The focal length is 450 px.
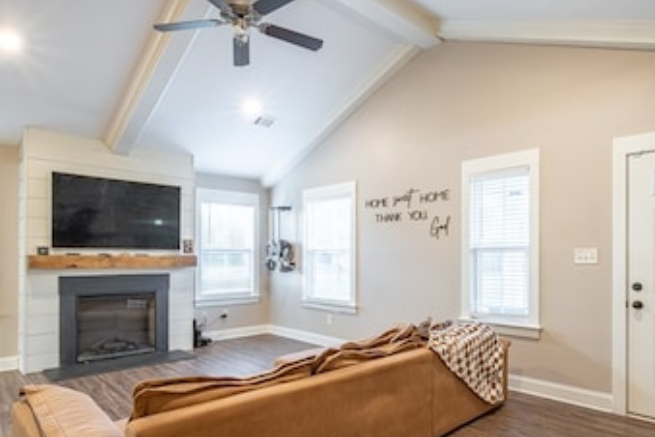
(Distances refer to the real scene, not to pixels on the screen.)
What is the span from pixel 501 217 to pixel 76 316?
15.6 ft

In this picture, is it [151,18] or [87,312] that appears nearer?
[151,18]

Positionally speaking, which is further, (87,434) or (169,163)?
(169,163)

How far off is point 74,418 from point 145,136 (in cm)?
438

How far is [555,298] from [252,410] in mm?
3140

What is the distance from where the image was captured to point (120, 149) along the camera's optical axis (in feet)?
18.0

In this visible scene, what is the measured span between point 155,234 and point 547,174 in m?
4.55

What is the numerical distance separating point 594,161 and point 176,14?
366 cm

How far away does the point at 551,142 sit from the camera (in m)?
4.13

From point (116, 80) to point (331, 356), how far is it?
3707 mm

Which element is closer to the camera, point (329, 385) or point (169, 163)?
point (329, 385)

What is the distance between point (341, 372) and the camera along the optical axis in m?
2.42

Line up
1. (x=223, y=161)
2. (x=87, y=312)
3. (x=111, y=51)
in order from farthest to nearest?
(x=223, y=161) > (x=87, y=312) > (x=111, y=51)

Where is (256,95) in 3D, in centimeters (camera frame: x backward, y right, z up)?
(-535, -82, 137)

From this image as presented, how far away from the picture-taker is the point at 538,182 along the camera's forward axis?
164 inches

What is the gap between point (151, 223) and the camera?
5795 millimetres

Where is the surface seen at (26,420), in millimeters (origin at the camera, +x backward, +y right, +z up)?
(-1958, -1354, -915)

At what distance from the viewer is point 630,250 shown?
11.8 ft

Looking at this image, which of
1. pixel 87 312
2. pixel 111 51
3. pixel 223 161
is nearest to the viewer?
pixel 111 51

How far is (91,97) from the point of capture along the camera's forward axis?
4.79 m

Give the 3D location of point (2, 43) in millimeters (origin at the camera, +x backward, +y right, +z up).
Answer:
(-3920, -2714, 1431)

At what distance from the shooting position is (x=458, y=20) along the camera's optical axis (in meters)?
4.54

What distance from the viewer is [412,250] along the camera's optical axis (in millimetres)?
5172
